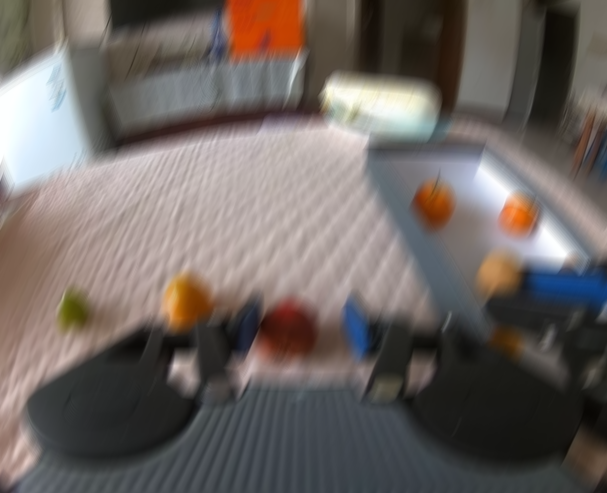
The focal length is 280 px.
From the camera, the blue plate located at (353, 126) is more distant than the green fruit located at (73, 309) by 8.4 inches.
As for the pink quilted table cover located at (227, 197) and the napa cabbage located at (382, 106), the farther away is the napa cabbage.
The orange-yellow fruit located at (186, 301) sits 6.4 inches from the camera.
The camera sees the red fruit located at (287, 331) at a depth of 5.6 inches.
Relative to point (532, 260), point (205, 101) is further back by 49.8 inches.
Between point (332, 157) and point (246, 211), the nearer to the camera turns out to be point (246, 211).
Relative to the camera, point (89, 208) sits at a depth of 11.5 inches.
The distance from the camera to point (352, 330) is 5.1 inches.
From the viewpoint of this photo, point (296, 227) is 10.0 inches away.
